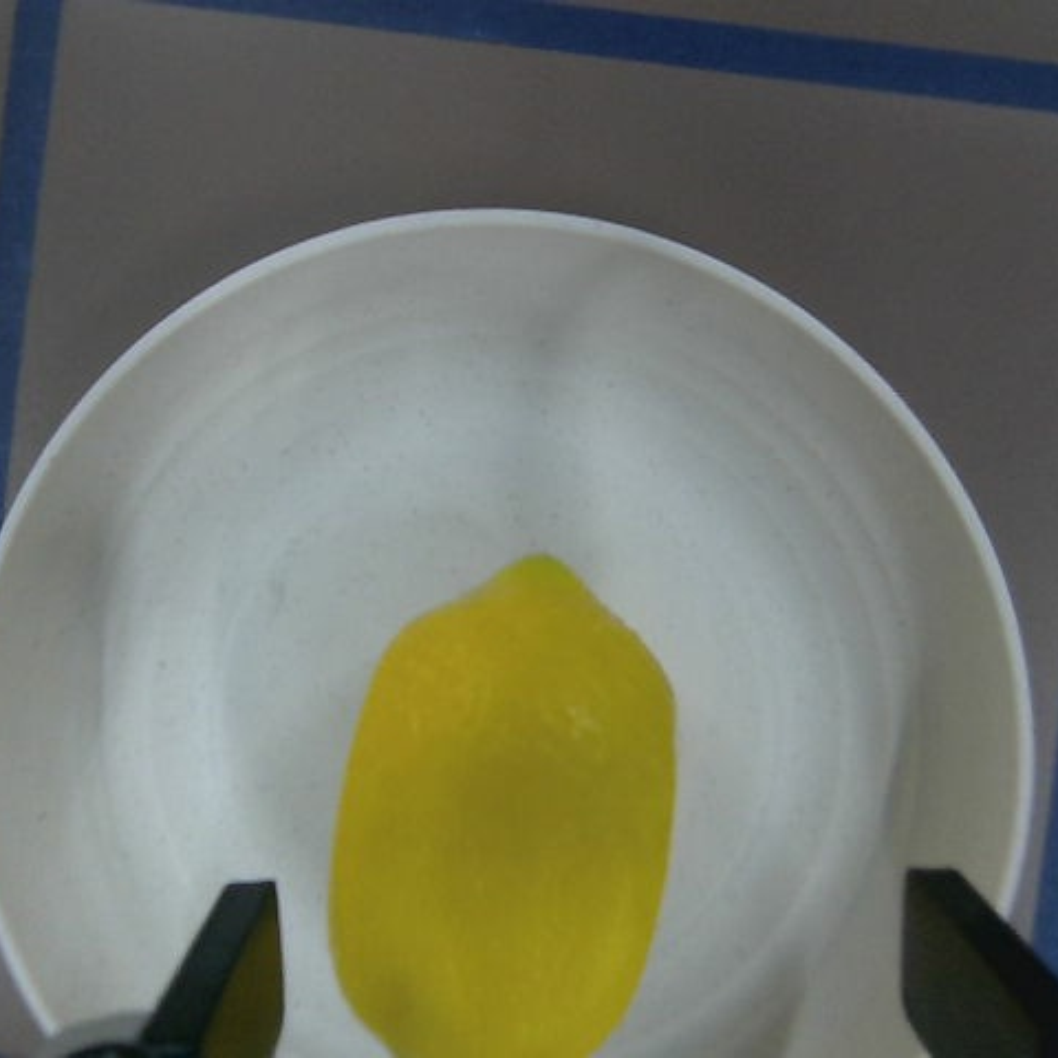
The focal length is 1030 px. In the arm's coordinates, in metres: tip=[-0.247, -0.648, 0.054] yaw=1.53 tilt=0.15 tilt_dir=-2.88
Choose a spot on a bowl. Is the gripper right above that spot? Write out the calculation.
Bowl: at (404, 406)
Spot straight below the gripper: (584, 898)
Error right in the image ≈ -0.035 m
Error up in the image ≈ 0.086 m
Image right, in the arm's axes = (cos(yaw), sin(yaw)) = (cos(1.53), sin(1.53)) = (0.041, 0.999)
Image up, in the arm's axes = (-sin(yaw), cos(yaw)) = (-0.999, 0.041)
Move = error right × image right + error up × image up = -0.035 × (0.041, 0.999) + 0.086 × (-0.999, 0.041) = (-0.087, -0.031) m
Goal = tip + move = (-0.247, -0.648) + (-0.087, -0.031) = (-0.334, -0.679) m
Length of the move = √((-0.087)² + (-0.031)²) = 0.092 m
Lined up (within 0.02 m)? 0.092 ≥ 0.02, so no
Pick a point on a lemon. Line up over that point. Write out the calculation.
Lemon: at (501, 838)
Spot straight below the gripper: (584, 898)
Error right in the image ≈ -0.013 m
Error up in the image ≈ 0.010 m
Image right, in the arm's axes = (cos(yaw), sin(yaw)) = (cos(1.53), sin(1.53)) = (0.041, 0.999)
Image up, in the arm's axes = (-sin(yaw), cos(yaw)) = (-0.999, 0.041)
Move = error right × image right + error up × image up = -0.013 × (0.041, 0.999) + 0.010 × (-0.999, 0.041) = (-0.011, -0.013) m
Goal = tip + move = (-0.247, -0.648) + (-0.011, -0.013) = (-0.258, -0.661) m
Length of the move = √((-0.011)² + (-0.013)²) = 0.017 m
Lined up before moving (within 0.02 m)? 0.017 < 0.02, so yes
